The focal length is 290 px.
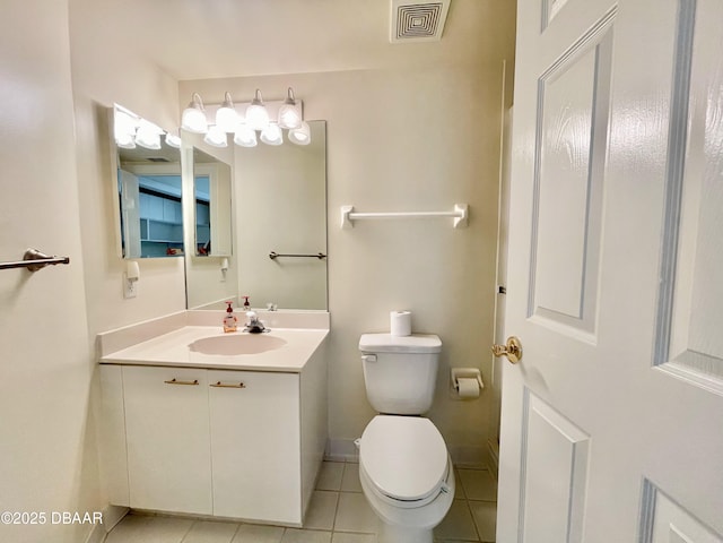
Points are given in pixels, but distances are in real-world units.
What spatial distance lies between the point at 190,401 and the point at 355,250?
40.9 inches

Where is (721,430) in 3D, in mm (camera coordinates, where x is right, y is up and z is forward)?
(408, -180, 329)

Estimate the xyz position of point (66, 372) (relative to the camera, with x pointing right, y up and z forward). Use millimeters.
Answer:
(-1102, -377, 1083)

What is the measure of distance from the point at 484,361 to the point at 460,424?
0.40 metres

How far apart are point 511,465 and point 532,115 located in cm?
91

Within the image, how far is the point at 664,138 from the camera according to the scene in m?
0.39

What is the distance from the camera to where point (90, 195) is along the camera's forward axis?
3.87 ft

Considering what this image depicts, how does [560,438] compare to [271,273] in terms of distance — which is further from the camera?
[271,273]

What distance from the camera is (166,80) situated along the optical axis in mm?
1570

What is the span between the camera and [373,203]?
1623mm

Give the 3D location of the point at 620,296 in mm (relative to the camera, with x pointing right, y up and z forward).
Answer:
(410, -40, 459)

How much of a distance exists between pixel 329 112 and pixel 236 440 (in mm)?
1665

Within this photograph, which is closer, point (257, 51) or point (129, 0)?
point (129, 0)

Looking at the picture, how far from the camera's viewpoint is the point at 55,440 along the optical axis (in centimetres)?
104

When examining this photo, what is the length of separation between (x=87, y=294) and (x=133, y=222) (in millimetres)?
370

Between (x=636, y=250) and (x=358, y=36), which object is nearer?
(x=636, y=250)

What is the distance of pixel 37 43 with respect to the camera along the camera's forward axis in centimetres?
97

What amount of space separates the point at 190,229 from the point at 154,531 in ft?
4.79

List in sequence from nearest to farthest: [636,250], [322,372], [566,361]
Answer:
[636,250]
[566,361]
[322,372]

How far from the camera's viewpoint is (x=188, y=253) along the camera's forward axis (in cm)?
172

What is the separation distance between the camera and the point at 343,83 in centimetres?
159

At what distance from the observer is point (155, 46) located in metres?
1.38

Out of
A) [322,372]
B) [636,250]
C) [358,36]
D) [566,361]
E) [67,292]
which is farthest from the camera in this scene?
[322,372]
